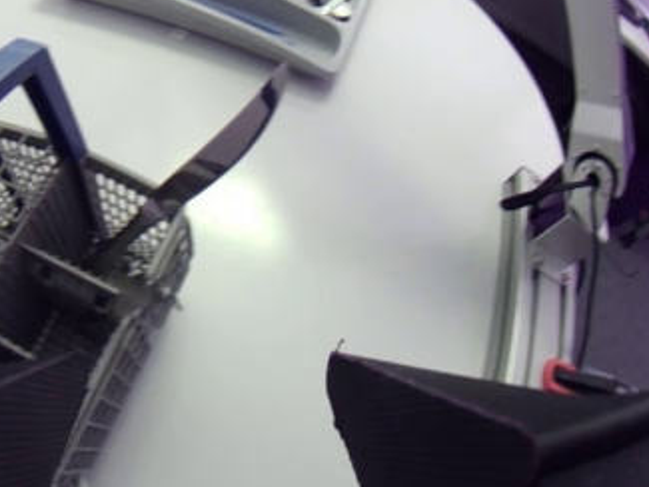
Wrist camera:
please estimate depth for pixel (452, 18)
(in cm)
Pixel (452, 18) has a depth from the camera of 62.4 cm.
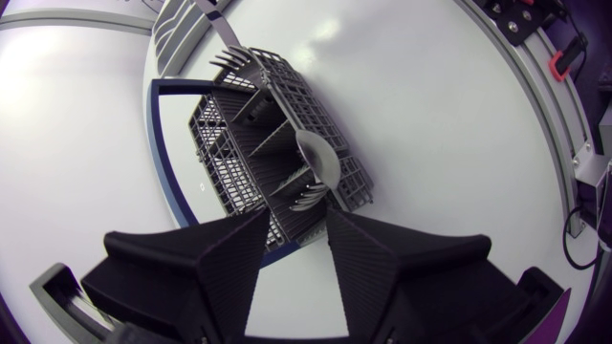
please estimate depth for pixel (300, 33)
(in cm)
Pixel (300, 33) has a depth from the camera of 31.4 cm.
